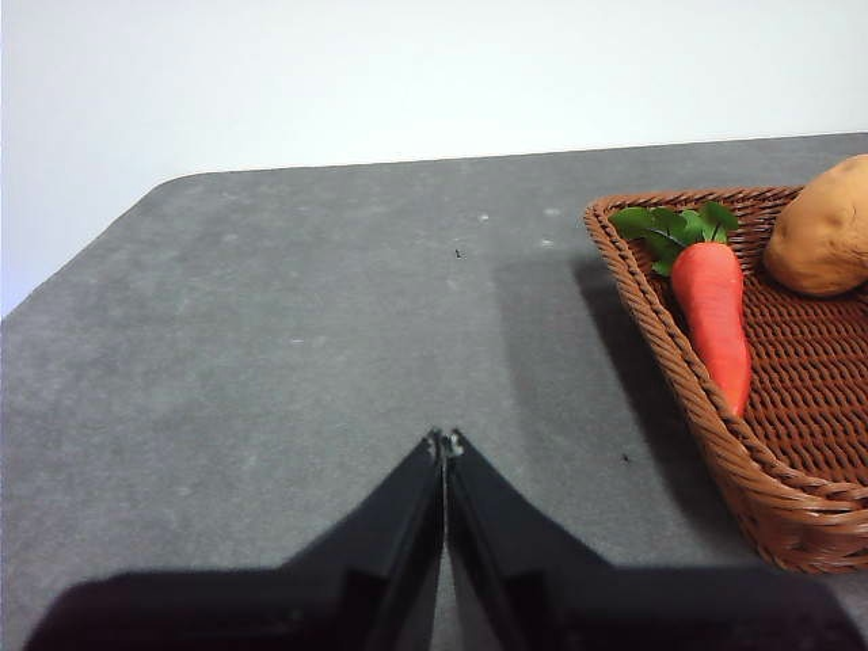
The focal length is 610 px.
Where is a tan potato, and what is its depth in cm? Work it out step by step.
Location: (823, 228)
Edge pixels: (815, 178), (815, 296)
Size in the image = 296 - 178 = 118 px
Actual size ≈ 7.2 cm
Depth = focal length · actual size / size in the image = 610 · 7.2 / 118 = 37.2 cm
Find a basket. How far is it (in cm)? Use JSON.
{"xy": [678, 353], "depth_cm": 26.3}
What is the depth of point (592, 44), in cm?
68.0
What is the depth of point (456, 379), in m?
0.358
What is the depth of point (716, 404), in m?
0.233
